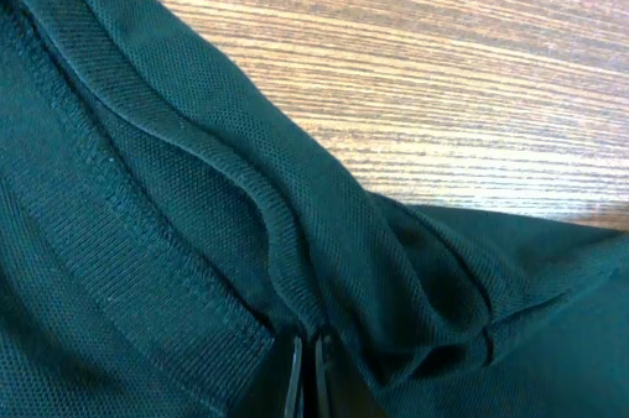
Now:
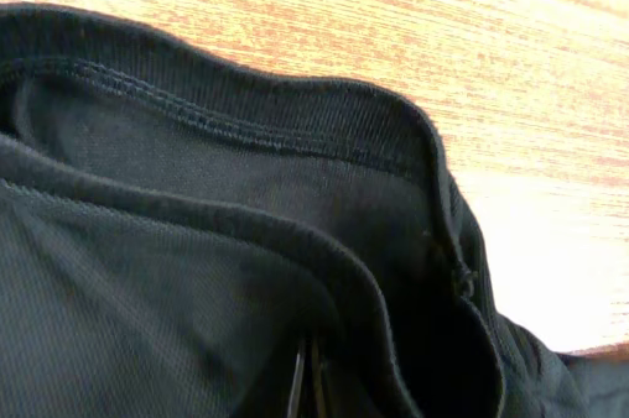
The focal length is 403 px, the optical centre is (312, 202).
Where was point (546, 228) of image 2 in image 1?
[521, 93]
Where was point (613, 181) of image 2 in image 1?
[597, 61]
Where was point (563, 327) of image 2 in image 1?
[532, 178]
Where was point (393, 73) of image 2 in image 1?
out of view
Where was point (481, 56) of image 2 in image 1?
out of view
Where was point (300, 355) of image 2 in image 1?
on the gripper
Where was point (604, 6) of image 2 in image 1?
out of view
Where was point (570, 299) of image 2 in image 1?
[540, 157]
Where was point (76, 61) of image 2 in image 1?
out of view
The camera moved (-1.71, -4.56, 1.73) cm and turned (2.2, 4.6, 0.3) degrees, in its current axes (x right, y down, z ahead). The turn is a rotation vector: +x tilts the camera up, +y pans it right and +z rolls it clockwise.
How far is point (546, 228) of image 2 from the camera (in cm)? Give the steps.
In image 1: (521, 93)
Lens distortion: small
With the camera's turn undone = (521, 93) rotated by (-2.2, -4.6, -0.3) degrees = (479, 112)
Parallax in y = 112 - 228 = -116 px
Pixels from centre = 112 - 202 = -90 px
Depth = (focal length * move down - pixels from centre * move ahead) / parallax = (403 * (-4.56) - (-90) * 1.73) / (-116) = (-1837.68 - (-155.7)) / (-116) = -1681.98 / (-116) = 14.5 cm
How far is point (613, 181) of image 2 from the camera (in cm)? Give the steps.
In image 1: (597, 61)
Lens distortion: small
With the camera's turn undone = (597, 61) rotated by (-2.2, -4.6, -0.3) degrees = (547, 83)
Parallax in y = 83 - 181 = -98 px
Pixels from centre = 83 - 202 = -119 px
Depth = (focal length * move down - pixels from centre * move ahead) / parallax = (403 * (-4.56) - (-119) * 1.73) / (-98) = (-1837.68 - (-205.87)) / (-98) = -1631.81 / (-98) = 16.7 cm
